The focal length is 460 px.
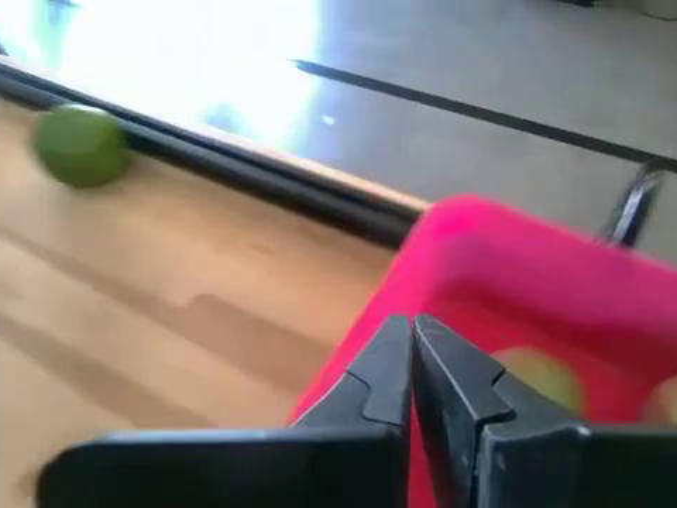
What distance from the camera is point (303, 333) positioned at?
0.23 metres

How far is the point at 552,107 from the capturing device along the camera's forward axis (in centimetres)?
169.7

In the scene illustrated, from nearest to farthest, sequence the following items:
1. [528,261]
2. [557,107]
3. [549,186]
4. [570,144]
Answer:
[528,261], [549,186], [570,144], [557,107]

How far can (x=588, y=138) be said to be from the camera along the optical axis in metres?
1.57

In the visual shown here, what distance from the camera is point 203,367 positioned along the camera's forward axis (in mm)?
226

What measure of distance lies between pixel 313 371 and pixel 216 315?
2.46 inches

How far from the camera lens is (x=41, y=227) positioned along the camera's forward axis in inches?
11.68

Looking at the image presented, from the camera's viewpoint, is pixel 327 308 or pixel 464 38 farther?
pixel 464 38

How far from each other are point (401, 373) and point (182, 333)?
0.625 feet

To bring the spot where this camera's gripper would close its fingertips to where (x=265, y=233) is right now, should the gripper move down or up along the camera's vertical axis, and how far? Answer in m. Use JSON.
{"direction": "up", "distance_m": 0.031}

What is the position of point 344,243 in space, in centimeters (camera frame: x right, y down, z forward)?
(0.4, -0.6, 26.4)

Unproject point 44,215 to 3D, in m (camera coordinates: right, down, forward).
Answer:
(-0.186, -0.025, 0.304)

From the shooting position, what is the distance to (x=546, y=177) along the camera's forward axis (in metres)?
1.47

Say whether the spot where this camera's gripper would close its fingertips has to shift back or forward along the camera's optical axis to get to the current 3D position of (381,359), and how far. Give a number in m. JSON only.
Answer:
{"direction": "back", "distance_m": 0.030}

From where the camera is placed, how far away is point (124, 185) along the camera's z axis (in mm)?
313

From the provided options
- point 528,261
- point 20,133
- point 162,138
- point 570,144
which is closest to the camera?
point 528,261

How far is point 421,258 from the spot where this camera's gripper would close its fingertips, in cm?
7.9

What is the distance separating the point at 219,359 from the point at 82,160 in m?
0.16

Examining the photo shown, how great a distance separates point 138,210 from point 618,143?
5.630 ft

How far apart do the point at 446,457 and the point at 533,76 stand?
207.3 centimetres

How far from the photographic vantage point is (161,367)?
0.23 metres

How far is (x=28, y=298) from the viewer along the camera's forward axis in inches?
10.37

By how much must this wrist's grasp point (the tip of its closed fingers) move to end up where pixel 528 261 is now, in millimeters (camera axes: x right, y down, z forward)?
(63, -15, 83)

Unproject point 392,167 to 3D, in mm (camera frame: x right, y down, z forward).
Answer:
(190, -299, 1573)

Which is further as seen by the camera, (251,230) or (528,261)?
(251,230)

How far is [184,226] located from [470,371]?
0.24 meters
